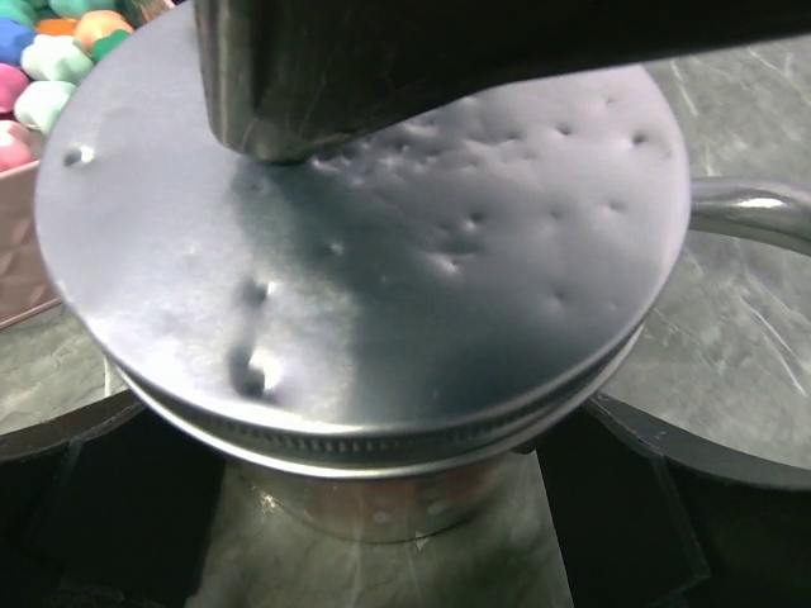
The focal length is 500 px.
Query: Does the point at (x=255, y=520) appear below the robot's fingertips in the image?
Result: Yes.
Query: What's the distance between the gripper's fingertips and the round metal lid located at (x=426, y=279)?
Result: Roughly 0.094 metres.
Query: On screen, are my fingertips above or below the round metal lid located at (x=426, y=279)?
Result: Below.
